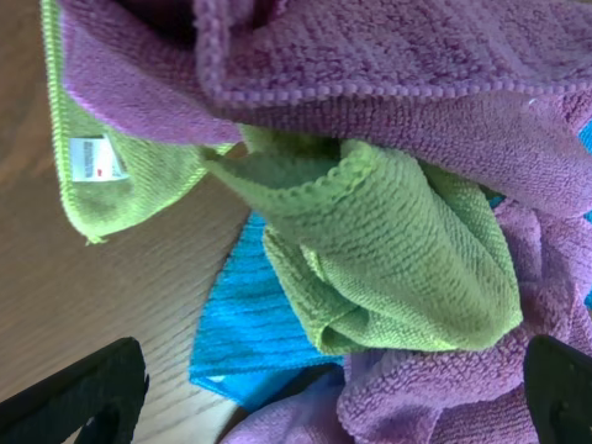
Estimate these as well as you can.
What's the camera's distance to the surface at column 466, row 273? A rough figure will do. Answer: Somewhere near 4 inches.
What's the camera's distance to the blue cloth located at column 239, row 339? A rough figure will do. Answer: Somewhere near 8 inches.
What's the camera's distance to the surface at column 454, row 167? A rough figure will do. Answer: Somewhere near 4 inches.
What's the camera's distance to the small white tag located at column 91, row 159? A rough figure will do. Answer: Somewhere near 8 inches.
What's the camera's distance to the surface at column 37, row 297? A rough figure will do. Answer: Somewhere near 9 inches.
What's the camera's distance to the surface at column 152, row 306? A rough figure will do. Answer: Somewhere near 9 inches.
